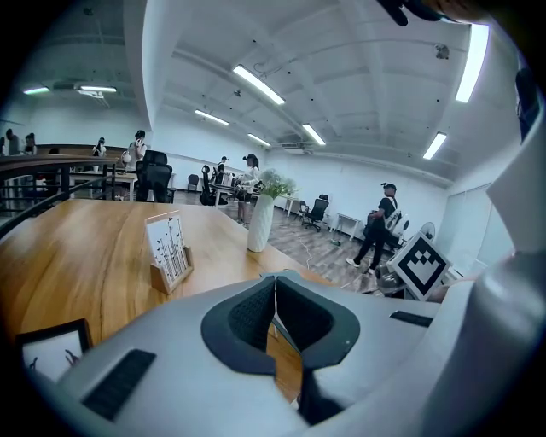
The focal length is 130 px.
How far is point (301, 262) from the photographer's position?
194.3 centimetres

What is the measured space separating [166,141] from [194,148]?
1137 millimetres

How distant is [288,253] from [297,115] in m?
4.327

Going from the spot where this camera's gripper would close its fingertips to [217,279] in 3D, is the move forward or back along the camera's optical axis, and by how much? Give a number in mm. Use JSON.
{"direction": "forward", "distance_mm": 162}

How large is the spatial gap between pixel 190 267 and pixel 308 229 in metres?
4.079

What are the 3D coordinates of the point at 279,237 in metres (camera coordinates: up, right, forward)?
(-0.489, 0.130, 2.771)

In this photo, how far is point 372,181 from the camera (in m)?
3.836

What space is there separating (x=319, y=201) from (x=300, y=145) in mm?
2813

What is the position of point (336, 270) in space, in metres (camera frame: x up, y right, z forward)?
(-0.918, 1.054, 1.931)

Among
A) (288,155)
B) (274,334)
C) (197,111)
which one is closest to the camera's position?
(274,334)

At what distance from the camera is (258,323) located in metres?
0.075

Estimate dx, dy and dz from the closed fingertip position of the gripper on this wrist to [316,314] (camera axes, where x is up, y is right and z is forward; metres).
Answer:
(-0.004, 0.017, -0.048)

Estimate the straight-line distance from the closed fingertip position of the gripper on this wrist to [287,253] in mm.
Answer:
2124

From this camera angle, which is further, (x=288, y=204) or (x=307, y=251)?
(x=288, y=204)

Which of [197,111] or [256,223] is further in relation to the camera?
[197,111]

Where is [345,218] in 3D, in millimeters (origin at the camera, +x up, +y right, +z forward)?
(-131, 2587, 4300)

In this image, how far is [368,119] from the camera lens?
2.784 meters

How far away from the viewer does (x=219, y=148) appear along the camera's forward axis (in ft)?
16.397

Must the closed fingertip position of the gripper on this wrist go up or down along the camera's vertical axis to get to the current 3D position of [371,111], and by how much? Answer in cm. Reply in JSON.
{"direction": "up", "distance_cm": 290.2}

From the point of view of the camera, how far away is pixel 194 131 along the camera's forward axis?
4.123 m

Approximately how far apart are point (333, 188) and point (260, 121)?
155.02 inches

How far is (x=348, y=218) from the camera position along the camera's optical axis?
13.389 ft

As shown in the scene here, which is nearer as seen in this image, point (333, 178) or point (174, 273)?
point (174, 273)

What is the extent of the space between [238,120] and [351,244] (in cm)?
597.5

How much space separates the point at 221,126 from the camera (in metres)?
4.672

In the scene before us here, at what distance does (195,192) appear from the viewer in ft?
16.314

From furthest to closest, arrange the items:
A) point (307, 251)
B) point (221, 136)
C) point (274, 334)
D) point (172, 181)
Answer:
point (221, 136)
point (172, 181)
point (307, 251)
point (274, 334)
